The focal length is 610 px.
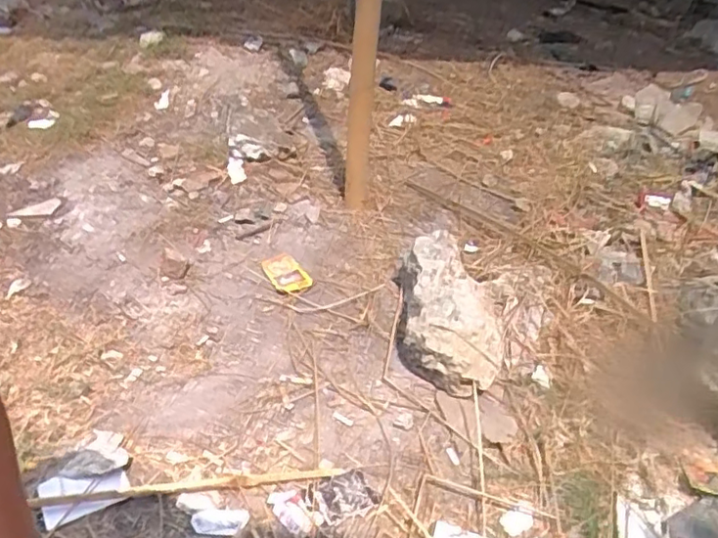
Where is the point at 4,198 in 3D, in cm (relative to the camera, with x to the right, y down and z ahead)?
(-72.6, -14.5, 124.1)

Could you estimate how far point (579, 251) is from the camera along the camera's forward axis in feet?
3.976

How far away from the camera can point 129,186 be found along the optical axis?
4.200 ft

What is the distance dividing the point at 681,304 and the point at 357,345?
0.585 meters

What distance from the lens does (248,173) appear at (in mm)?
1410

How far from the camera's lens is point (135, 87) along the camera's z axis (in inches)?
60.63

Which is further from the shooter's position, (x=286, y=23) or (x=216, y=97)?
(x=286, y=23)

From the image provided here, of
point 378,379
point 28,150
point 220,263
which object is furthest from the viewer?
point 28,150

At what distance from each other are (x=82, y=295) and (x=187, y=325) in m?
0.196

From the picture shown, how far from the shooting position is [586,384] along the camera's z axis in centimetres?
99.0

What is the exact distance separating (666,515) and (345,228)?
750 mm

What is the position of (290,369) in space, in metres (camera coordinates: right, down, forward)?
(-0.114, 0.165, 1.000)

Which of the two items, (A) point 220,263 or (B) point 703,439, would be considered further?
(A) point 220,263

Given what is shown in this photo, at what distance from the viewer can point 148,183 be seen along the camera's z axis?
1.297m

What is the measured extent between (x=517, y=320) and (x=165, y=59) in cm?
119.8

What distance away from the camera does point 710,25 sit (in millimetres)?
2157

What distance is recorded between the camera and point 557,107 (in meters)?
1.731

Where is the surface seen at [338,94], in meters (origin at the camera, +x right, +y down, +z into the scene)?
(-0.053, -0.462, 1.606)

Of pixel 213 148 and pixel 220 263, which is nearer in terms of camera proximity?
pixel 220 263

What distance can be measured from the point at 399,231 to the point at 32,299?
69.8 centimetres

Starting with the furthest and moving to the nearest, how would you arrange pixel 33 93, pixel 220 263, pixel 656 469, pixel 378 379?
pixel 33 93, pixel 220 263, pixel 378 379, pixel 656 469

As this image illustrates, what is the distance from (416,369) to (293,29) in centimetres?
131.0

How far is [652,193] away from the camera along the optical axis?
137.1cm
